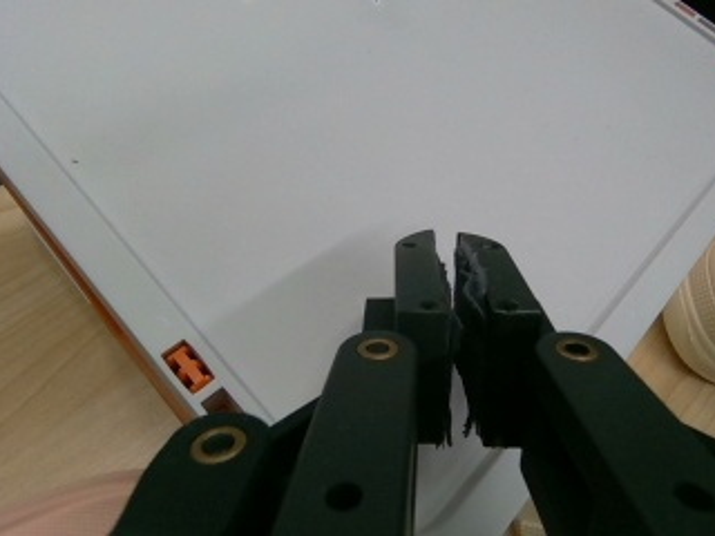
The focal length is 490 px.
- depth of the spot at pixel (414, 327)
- About 74 millimetres
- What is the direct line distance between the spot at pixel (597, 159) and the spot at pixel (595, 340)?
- About 94 millimetres
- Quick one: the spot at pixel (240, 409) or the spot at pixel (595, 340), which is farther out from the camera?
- The spot at pixel (240, 409)
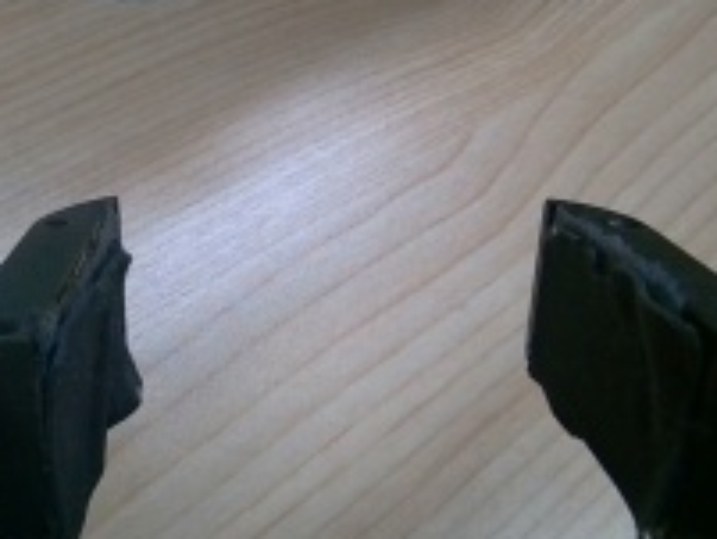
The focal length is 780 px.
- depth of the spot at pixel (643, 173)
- About 195 millimetres
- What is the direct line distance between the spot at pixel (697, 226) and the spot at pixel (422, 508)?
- About 98 millimetres
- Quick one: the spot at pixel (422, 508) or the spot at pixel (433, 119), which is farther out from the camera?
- The spot at pixel (433, 119)
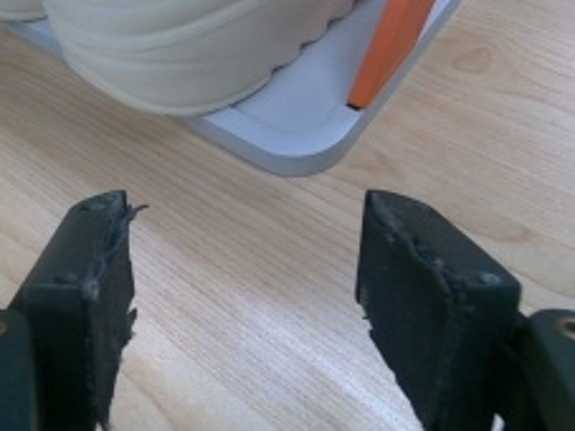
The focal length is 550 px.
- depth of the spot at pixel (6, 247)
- About 188 millimetres
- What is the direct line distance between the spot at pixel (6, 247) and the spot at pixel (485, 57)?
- About 193 millimetres
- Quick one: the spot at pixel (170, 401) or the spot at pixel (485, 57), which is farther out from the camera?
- The spot at pixel (485, 57)
